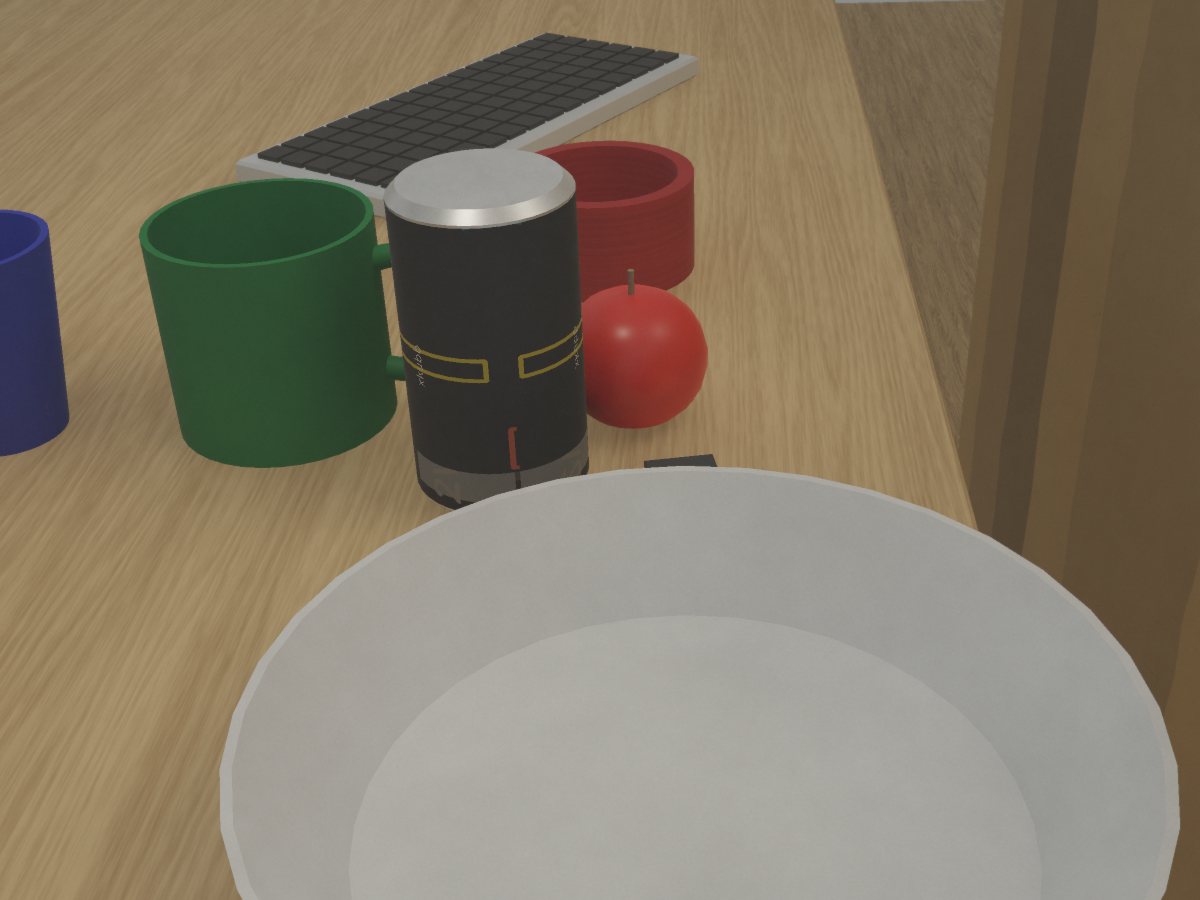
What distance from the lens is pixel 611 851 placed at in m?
0.39

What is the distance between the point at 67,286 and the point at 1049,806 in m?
0.55

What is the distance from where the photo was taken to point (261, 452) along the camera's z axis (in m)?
0.57

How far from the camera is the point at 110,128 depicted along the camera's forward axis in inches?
37.12

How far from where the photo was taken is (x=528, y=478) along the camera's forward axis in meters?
0.53

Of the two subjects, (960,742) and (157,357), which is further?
(157,357)

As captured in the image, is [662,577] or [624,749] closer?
[624,749]

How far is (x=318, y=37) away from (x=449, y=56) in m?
0.12

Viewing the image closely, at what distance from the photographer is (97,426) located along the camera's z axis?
1.999ft

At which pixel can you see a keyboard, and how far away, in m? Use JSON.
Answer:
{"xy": [478, 112], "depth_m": 0.890}

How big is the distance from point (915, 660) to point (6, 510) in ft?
1.13

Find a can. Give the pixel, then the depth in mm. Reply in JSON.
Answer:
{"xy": [489, 321], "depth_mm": 491}

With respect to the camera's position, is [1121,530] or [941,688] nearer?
[941,688]

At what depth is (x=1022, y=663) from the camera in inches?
16.52

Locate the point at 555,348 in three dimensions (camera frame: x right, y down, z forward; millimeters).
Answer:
(-16, -35, 508)

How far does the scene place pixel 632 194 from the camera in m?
0.75

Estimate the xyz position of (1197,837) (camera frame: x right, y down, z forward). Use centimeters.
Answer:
(36.2, 23.5, 88.4)

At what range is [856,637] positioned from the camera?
1.514ft

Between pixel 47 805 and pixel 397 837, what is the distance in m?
0.11
